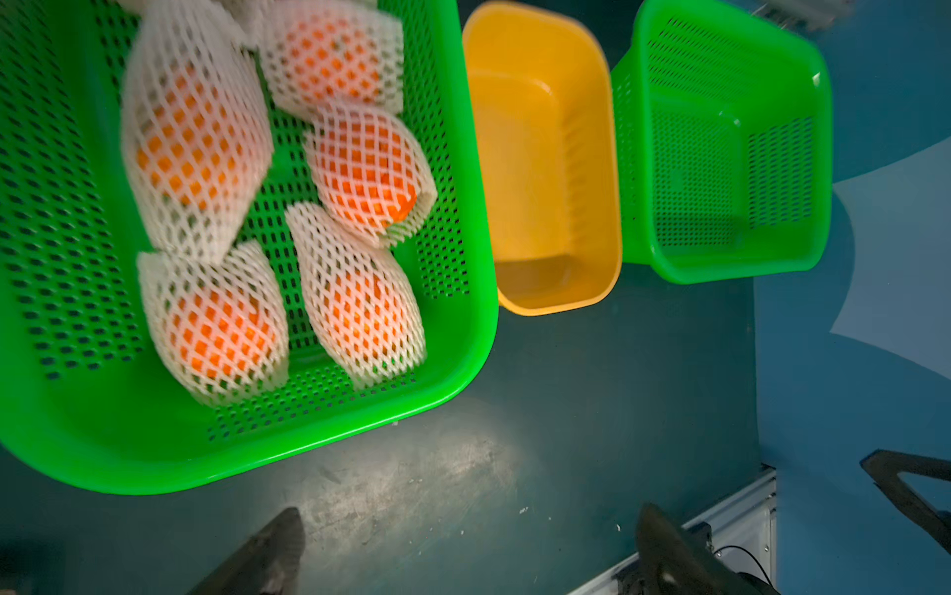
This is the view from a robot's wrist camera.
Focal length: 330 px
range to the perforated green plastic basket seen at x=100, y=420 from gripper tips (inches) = 8.5
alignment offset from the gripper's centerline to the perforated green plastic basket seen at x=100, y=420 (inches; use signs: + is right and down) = (-7.8, 1.5)
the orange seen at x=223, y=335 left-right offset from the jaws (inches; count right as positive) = -6.0
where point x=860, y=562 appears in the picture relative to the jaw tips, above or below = below
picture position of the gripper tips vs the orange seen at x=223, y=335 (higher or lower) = lower
